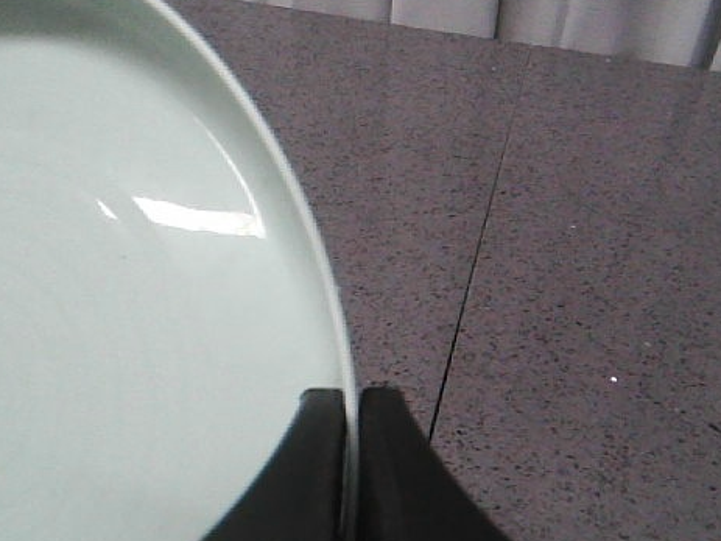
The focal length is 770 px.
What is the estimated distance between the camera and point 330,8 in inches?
26.58

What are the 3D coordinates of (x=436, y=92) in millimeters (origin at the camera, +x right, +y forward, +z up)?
(58, 582, 135)

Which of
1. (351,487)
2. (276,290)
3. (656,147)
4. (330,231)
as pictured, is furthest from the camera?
(656,147)

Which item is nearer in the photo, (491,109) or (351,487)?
(351,487)

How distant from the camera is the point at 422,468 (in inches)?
3.59

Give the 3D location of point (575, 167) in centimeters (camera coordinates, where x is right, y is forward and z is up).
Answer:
(14.4, 51.5, 6.9)

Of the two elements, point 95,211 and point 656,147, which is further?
point 656,147

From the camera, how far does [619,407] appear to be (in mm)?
369

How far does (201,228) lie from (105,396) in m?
0.038

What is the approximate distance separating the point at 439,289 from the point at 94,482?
29.3 centimetres

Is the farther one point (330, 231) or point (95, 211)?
point (330, 231)

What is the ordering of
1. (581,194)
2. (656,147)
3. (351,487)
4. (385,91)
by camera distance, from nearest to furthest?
(351,487) < (581,194) < (656,147) < (385,91)

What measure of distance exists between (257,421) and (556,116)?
1.560 ft

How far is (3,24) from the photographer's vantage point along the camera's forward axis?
155 millimetres

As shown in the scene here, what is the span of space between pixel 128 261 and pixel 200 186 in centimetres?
2.1

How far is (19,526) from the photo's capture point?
0.491 ft

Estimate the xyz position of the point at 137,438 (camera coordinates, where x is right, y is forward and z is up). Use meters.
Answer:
(-0.042, 0.147, -0.032)

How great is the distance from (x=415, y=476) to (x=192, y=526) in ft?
0.225

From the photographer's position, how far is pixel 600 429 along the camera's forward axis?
1.180 ft

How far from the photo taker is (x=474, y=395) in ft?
1.219

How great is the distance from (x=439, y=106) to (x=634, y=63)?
18.2 cm

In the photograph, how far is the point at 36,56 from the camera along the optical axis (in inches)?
6.08

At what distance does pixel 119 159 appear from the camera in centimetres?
15.1
